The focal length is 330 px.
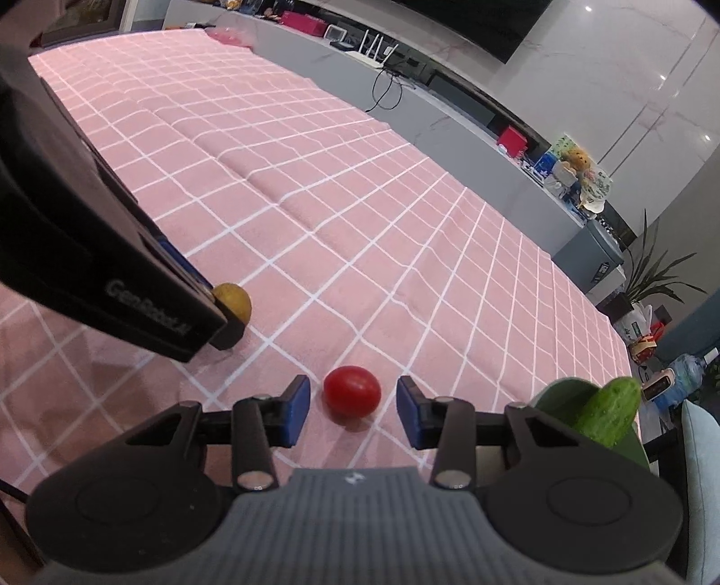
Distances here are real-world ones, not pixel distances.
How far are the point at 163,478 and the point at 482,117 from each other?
1.950 metres

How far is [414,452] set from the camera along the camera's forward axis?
18.2 centimetres

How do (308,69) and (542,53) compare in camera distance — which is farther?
(308,69)

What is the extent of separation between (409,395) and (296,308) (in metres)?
0.110

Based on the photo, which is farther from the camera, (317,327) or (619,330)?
(619,330)

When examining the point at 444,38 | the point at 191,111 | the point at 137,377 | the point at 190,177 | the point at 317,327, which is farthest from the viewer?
the point at 444,38

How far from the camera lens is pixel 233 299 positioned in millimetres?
160

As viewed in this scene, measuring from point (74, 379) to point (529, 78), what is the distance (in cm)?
192.4

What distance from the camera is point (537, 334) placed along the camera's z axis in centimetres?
32.4

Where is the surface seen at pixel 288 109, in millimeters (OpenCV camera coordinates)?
(-89, -259, 390)

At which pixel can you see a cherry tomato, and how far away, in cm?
[352,390], 16.7 cm

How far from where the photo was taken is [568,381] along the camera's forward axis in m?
0.153

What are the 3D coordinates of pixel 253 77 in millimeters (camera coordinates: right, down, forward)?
(-160, -355, 425)

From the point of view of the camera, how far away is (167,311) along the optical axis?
6.7 cm

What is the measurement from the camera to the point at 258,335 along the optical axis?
184 millimetres

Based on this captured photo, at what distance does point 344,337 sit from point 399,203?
0.649ft

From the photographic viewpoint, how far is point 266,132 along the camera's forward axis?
32.4 cm

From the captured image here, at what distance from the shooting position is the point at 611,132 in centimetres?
120.0
